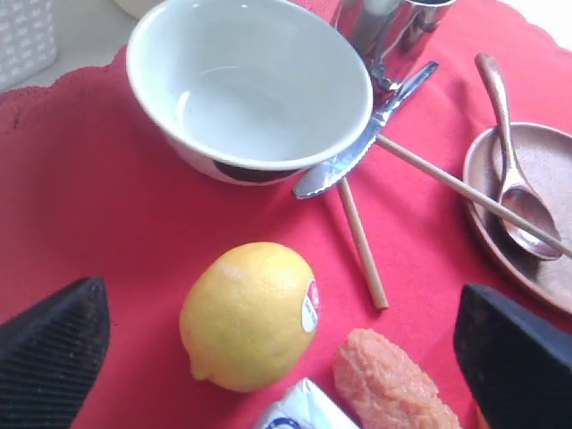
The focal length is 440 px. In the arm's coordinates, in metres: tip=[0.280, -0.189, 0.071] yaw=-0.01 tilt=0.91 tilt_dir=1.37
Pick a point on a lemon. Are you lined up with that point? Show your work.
Lemon: pixel (248, 317)
Going straight down, the gripper lands at: (258, 346)
Gap right in the picture ≈ -0.004 m
Gap up in the picture ≈ 0.009 m
Picture right, in the arm's axes = (cos(yaw), sin(yaw)) = (cos(-0.01), sin(-0.01)) = (1.000, -0.010)
Picture up, in the arm's axes = (-sin(yaw), cos(yaw)) = (0.010, 1.000)
Move = gap right × picture right + gap up × picture up = -0.004 × (1.000, -0.010) + 0.009 × (0.010, 1.000) = (-0.004, 0.009) m
Goal = tip + move = (0.280, -0.189) + (-0.004, 0.009) = (0.276, -0.180) m
Length of the move = √((-0.004)² + 0.009²) = 0.010 m
Lined up (within 0.02 m)? 0.010 < 0.02, so yes
